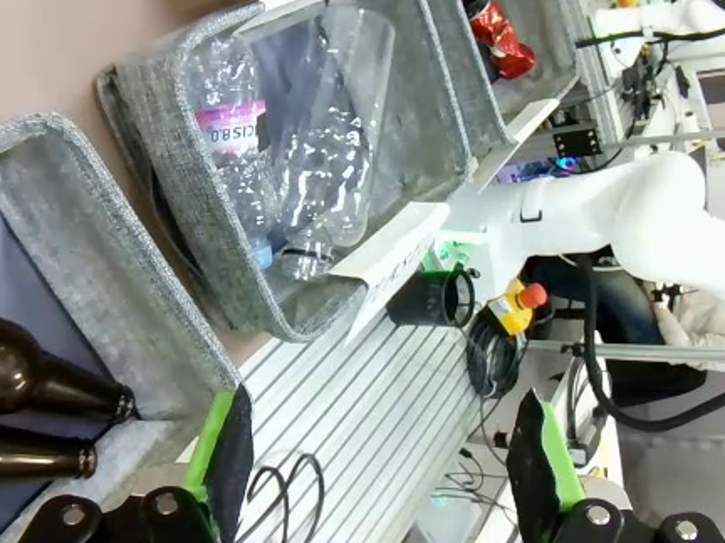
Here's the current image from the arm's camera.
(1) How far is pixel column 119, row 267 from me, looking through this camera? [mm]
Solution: 340 millimetres
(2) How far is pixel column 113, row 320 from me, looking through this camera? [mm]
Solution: 374 millimetres
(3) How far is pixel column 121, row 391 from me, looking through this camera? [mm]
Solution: 394 millimetres
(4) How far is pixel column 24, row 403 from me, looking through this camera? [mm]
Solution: 320 millimetres
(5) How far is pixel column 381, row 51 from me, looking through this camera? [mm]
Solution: 538 millimetres
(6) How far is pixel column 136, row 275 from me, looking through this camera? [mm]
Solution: 334 millimetres
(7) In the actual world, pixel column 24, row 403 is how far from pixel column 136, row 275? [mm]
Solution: 106 millimetres
